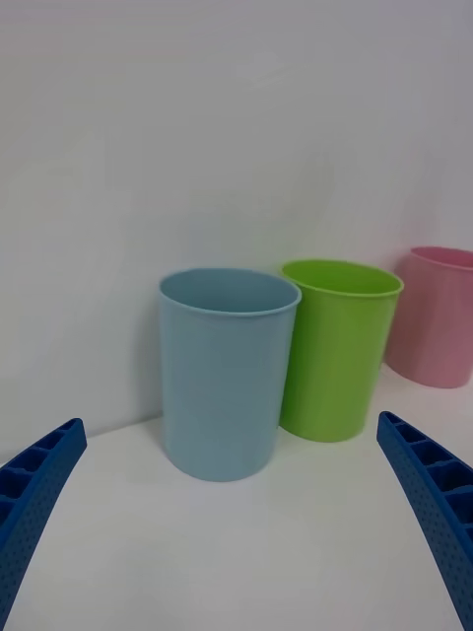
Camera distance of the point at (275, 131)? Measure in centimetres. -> Close to 49.7 centimetres.
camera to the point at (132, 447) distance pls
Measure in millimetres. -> It's 517 millimetres away.
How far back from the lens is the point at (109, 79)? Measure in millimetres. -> Maybe 389 millimetres.
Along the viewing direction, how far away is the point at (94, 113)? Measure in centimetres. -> 39.2 centimetres, roughly.
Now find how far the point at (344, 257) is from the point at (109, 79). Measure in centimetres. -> My estimate is 42.0 centimetres.
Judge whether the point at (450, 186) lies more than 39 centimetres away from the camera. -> yes
